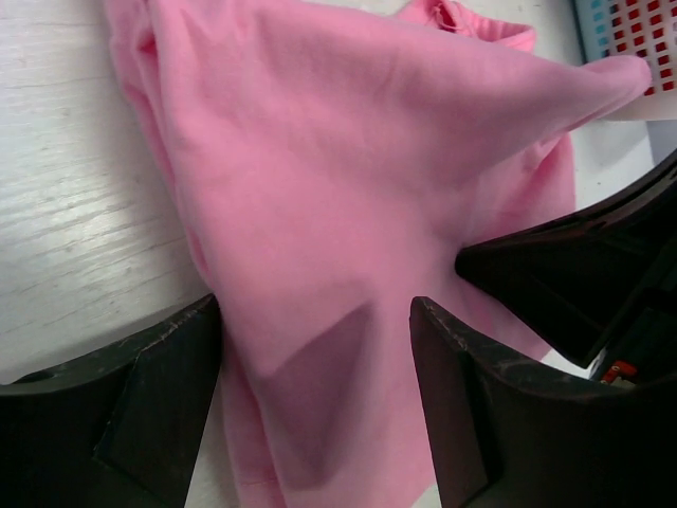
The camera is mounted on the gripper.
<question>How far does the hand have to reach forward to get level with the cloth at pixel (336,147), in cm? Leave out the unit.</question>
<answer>5.1</answer>
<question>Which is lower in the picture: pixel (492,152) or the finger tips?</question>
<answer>the finger tips</answer>
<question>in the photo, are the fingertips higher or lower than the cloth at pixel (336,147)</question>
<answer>lower</answer>
